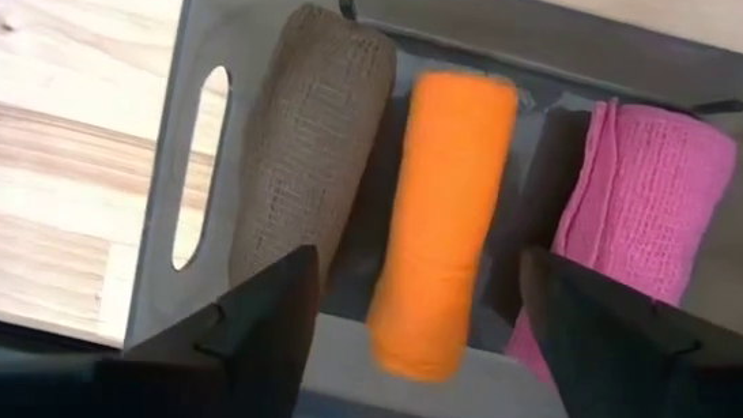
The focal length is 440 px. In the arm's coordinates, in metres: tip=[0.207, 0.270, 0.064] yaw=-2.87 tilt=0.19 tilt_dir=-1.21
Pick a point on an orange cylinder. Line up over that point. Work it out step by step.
Orange cylinder: pixel (445, 213)
Where the gripper would land: (424, 258)
Gap right in the picture: about 0.005 m
Gap up in the picture: about 0.012 m
Picture right, in the arm's axes = (cos(yaw), sin(yaw)) = (cos(-2.87), sin(-2.87)) = (-0.963, -0.268)
Picture up, in the arm's axes = (-sin(yaw), cos(yaw)) = (0.268, -0.963)
Move = gap right * picture right + gap up * picture up = 0.005 * (-0.963, -0.268) + 0.012 * (0.268, -0.963) = (-0.002, -0.013) m
New position = tip + move = (0.207, 0.270) + (-0.002, -0.013) = (0.205, 0.257) m
Length of the move = sqrt((-0.002)^2 + (-0.013)^2) = 0.013 m
Already lined up (within 0.02 m)? 0.013 < 0.02, so yes
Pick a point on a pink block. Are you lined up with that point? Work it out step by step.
Pink block: pixel (644, 207)
Where the gripper would land: (424, 258)
Gap right in the picture: about 0.070 m
Gap up in the picture: about 0.008 m
Picture right, in the arm's axes = (cos(yaw), sin(yaw)) = (cos(-2.87), sin(-2.87)) = (-0.963, -0.268)
Picture up, in the arm's axes = (-sin(yaw), cos(yaw)) = (0.268, -0.963)
Move = gap right * picture right + gap up * picture up = 0.070 * (-0.963, -0.268) + 0.008 * (0.268, -0.963) = (-0.065, -0.026) m
New position = tip + move = (0.207, 0.270) + (-0.065, -0.026) = (0.142, 0.244) m
Length of the move = sqrt((-0.065)^2 + (-0.026)^2) = 0.070 m
Lined up (within 0.02 m)? 0.070 >= 0.02, so no
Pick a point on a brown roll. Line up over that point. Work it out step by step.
Brown roll: pixel (312, 138)
Where the gripper would land: (424, 258)
Gap right in the picture: about -0.033 m
Gap up in the picture: about 0.029 m
Picture right, in the arm's axes = (cos(yaw), sin(yaw)) = (cos(-2.87), sin(-2.87)) = (-0.963, -0.268)
Picture up, in the arm's axes = (-sin(yaw), cos(yaw)) = (0.268, -0.963)
Move = gap right * picture right + gap up * picture up = -0.033 * (-0.963, -0.268) + 0.029 * (0.268, -0.963) = (0.040, -0.019) m
New position = tip + move = (0.207, 0.270) + (0.040, -0.019) = (0.247, 0.251) m
Length of the move = sqrt(0.040^2 + (-0.019)^2) = 0.044 m
Already lined up (within 0.02 m)? 0.044 >= 0.02, so no
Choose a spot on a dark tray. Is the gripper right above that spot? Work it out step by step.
Dark tray: pixel (222, 29)
Where the gripper would land: (424, 258)
Gap right in the picture: about -0.076 m
Gap up in the picture: about 0.070 m
Picture right, in the arm's axes = (cos(yaw), sin(yaw)) = (cos(-2.87), sin(-2.87)) = (-0.963, -0.268)
Picture up, in the arm's axes = (-sin(yaw), cos(yaw)) = (0.268, -0.963)
Move = gap right * picture right + gap up * picture up = -0.076 * (-0.963, -0.268) + 0.070 * (0.268, -0.963) = (0.092, -0.047) m
New position = tip + move = (0.207, 0.270) + (0.092, -0.047) = (0.299, 0.223) m
Length of the move = sqrt(0.092^2 + (-0.047)^2) = 0.103 m
Lined up (within 0.02 m)? 0.103 >= 0.02, so no
